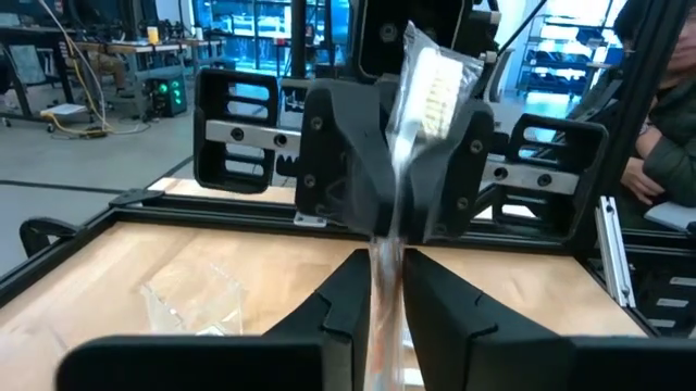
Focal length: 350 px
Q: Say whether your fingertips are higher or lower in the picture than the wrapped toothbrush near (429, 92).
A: lower
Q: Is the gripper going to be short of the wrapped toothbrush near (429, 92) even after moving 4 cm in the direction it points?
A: no
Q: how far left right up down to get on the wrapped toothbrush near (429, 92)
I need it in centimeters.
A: 2 right, 5 up
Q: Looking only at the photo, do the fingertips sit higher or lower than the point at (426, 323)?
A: higher
